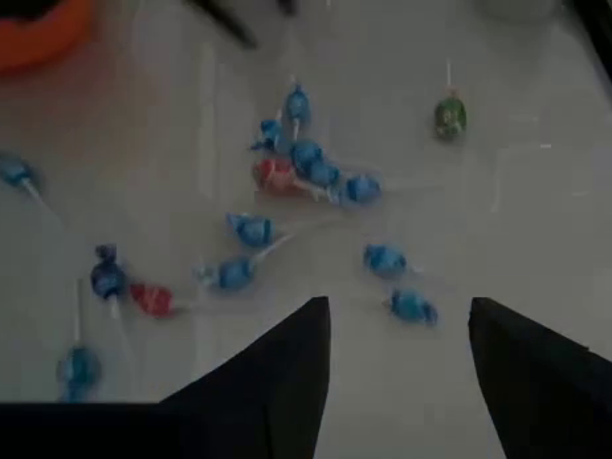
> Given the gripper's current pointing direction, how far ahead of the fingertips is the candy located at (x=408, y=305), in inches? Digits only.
6.6
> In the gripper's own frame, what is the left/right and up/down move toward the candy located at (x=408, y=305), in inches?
0.8 to the right, then 3.6 down
